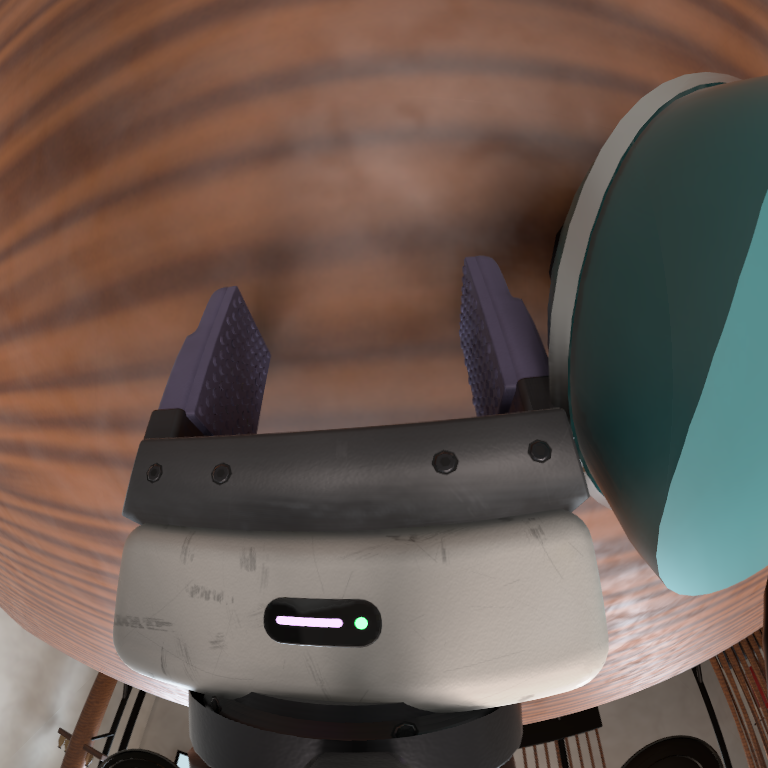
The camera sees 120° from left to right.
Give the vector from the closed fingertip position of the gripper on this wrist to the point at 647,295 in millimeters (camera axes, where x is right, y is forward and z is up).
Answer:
(46, -88, -14)

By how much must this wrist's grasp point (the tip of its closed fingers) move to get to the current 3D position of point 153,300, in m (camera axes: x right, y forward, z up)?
(-0.094, 0.013, 0.012)

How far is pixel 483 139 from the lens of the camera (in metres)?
0.111

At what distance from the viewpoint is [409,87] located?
0.103 metres

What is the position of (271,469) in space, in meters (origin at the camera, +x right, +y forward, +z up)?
(-0.021, 0.066, -0.016)

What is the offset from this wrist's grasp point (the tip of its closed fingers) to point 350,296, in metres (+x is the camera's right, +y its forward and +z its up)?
(-0.003, 0.012, 0.008)

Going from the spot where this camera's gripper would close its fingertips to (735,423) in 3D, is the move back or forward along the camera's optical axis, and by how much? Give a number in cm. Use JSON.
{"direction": "back", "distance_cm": 9.5}

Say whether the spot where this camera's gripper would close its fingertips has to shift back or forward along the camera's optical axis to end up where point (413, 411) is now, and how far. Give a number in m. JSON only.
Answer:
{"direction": "forward", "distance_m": 0.034}

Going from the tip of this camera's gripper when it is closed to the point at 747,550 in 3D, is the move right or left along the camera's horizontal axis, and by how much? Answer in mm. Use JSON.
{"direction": "right", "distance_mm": 95}

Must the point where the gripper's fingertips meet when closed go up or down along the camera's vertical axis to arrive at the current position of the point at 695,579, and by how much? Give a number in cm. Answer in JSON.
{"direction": "down", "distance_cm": 6.9}

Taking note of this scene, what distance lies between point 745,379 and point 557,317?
0.038 meters

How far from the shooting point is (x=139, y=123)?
105 millimetres

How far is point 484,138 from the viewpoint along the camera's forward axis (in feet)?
0.363

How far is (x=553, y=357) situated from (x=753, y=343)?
0.041 metres

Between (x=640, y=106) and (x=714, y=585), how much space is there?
0.356ft

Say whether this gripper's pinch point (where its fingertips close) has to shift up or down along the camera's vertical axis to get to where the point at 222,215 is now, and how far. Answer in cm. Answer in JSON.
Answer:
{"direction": "up", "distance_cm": 4.0}

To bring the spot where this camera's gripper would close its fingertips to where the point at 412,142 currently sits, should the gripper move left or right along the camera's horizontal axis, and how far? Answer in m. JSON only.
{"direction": "right", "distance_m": 0.021}

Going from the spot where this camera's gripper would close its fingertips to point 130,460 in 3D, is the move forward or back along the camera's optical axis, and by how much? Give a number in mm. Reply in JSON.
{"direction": "forward", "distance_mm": 57}

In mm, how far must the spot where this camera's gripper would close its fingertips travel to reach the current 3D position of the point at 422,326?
31

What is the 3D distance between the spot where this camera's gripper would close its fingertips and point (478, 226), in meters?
0.056
